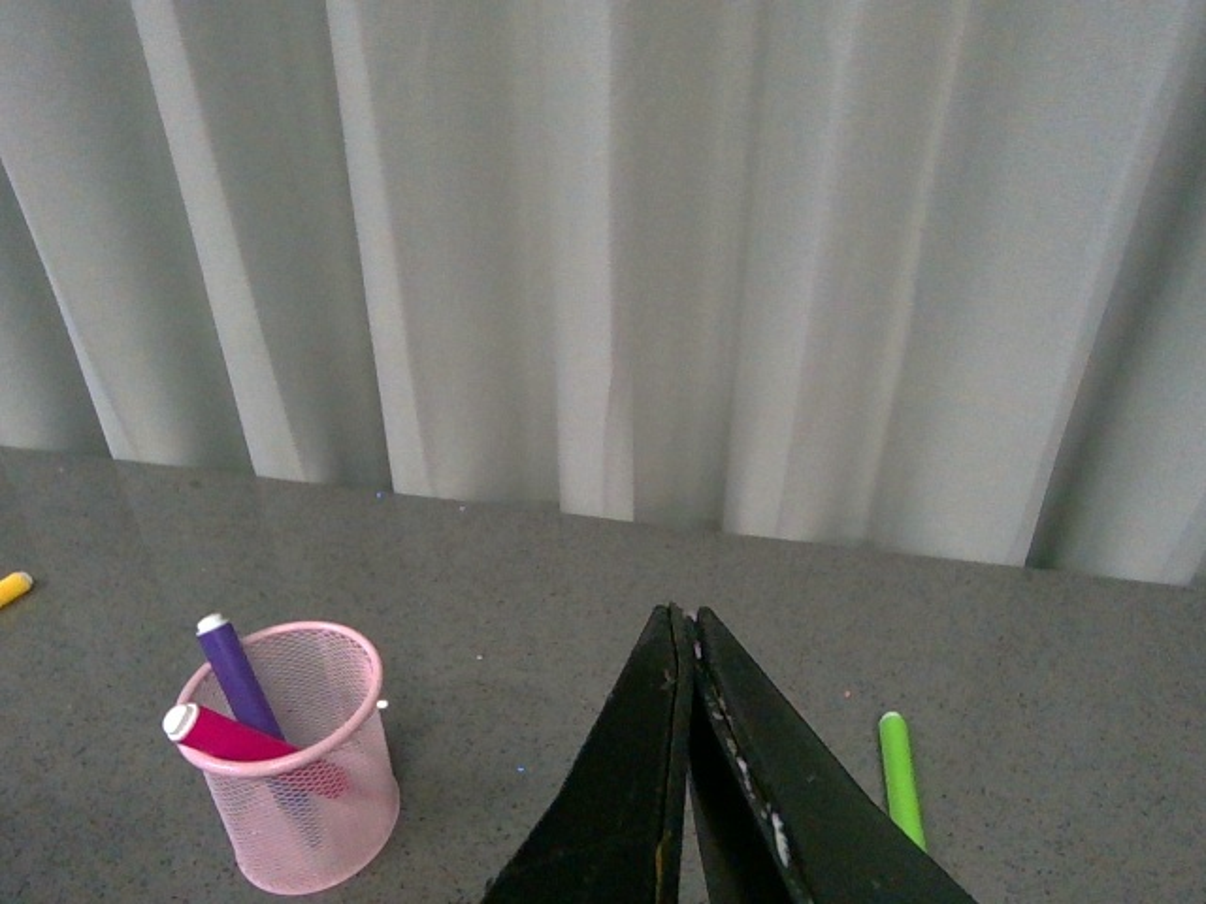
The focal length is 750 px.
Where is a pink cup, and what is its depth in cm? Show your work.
Pixel: (298, 842)
Edges: (202, 771), (385, 746)
Size in the image = √((385 - 202)² + (771 - 746)²) = 185 px
True size ≈ 8.2 cm
Depth = focal length × true size / size in the image = 750 × 8.2 / 185 = 33.2 cm
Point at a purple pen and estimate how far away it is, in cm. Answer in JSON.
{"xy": [215, 631], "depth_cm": 34.4}
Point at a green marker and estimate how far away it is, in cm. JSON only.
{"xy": [894, 733], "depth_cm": 42.8}
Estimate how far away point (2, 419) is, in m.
0.750
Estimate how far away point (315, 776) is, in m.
0.325
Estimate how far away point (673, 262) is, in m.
0.567
